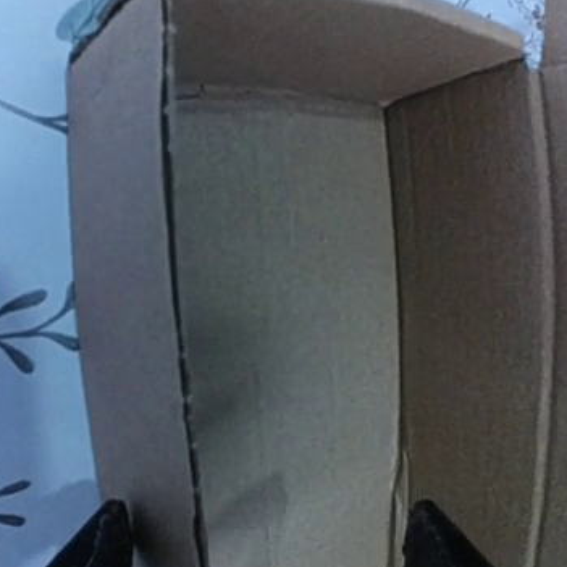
> Which way, left or right, should you tell someone standing in front of the camera and facing it to turn so the box @ (375, 286) is straight ahead?
Left
> If the image were cropped to keep only x < width / 2, would the part of the box @ (375, 286) be cut out?
Yes
